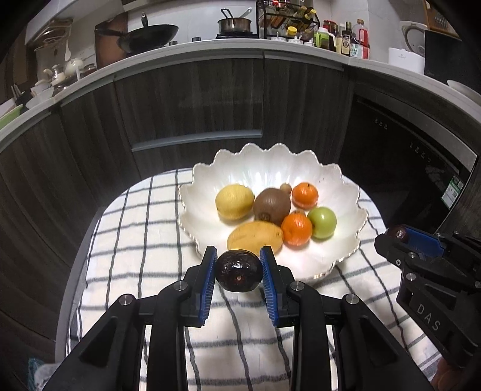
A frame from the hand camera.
<question>Suppose a depth sensor's output is colored so far things are bright and near things are dark. Which of the lemon seen at (234,201) or the dark plum seen at (237,270) shows up brighter?</question>
<answer>The lemon</answer>
<question>If the two objects were slid sideways until they lined up along the camera's line of sight, which would be blocked from view, the green apple seen at (323,219) or the dark plum seen at (237,270)?</question>
<answer>The green apple</answer>
<question>To avoid crossing, the arm entering from the image's left edge should take which object, the green apple seen at (323,219) or the lemon seen at (234,201)?</question>
<answer>The lemon</answer>
<question>Does a tool sliding straight from the dark plum seen at (237,270) to the green apple seen at (323,219) move toward the image's left edge?</question>
<answer>No</answer>
